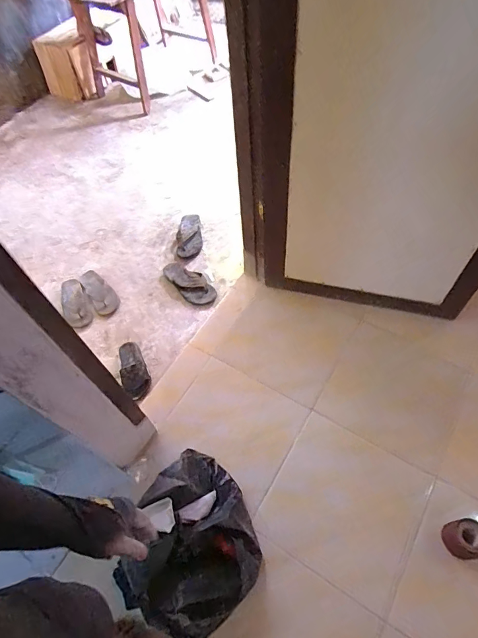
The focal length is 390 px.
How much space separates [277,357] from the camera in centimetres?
142.9

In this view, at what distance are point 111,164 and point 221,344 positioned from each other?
1285 millimetres

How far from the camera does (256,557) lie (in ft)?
3.300

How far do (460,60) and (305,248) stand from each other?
0.676m

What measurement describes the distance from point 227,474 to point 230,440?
0.125 m

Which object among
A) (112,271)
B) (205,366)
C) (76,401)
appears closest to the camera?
(76,401)

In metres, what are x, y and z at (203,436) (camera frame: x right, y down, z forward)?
(-0.115, 0.382, 1.271)

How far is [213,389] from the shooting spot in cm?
135.9

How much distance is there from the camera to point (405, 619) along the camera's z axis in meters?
0.962

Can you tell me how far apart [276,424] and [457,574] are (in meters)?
0.597

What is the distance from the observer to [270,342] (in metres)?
1.469

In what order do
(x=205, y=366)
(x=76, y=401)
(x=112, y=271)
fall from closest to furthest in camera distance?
(x=76, y=401) < (x=205, y=366) < (x=112, y=271)

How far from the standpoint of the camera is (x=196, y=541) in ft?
3.278

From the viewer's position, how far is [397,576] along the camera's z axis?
3.282 feet

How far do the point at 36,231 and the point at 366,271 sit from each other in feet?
5.157

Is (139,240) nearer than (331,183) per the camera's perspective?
No

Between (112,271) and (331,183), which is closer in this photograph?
(331,183)

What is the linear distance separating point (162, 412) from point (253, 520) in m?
0.441

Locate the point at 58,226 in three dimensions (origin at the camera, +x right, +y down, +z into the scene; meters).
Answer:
(-0.872, -0.445, 1.880)

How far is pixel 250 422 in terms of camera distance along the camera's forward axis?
1287 millimetres

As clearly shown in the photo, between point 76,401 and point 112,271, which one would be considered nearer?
point 76,401

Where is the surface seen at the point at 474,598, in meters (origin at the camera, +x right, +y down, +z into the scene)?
(0.568, 0.673, 0.940)

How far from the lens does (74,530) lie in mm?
504
